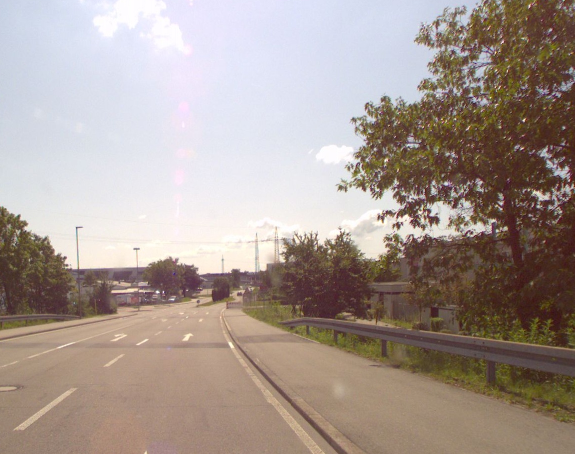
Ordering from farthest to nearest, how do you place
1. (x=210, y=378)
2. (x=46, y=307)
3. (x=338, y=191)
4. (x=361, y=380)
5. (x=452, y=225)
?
(x=46, y=307)
(x=452, y=225)
(x=338, y=191)
(x=210, y=378)
(x=361, y=380)

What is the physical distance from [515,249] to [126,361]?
34.9 ft

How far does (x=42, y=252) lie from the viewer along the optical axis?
37.8m

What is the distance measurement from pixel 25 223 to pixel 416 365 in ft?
101

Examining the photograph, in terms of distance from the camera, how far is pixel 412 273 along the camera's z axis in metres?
13.4

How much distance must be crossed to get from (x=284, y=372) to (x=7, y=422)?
5481mm

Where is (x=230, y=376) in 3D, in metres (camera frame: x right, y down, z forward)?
(-1.15, 2.96, 9.52)

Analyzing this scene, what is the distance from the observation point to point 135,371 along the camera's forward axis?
32.5 feet

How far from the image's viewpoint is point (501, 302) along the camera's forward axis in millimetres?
13651

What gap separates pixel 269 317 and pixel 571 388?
2514 centimetres

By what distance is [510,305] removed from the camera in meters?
13.6

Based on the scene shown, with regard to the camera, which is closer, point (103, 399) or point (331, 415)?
point (331, 415)

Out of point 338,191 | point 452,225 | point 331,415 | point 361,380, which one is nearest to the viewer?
point 331,415

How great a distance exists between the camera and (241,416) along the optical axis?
6063 mm

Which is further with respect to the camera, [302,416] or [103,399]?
[103,399]

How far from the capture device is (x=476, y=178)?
14.1 m

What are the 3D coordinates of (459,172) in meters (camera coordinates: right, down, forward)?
(4.10, -1.25, 14.05)

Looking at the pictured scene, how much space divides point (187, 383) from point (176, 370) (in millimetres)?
1888

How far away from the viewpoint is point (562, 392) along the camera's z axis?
671cm

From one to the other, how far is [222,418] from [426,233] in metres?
9.48

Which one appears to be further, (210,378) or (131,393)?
(210,378)

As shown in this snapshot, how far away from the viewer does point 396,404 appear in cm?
654

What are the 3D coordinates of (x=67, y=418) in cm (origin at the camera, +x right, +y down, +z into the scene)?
(-285, 246, 562)
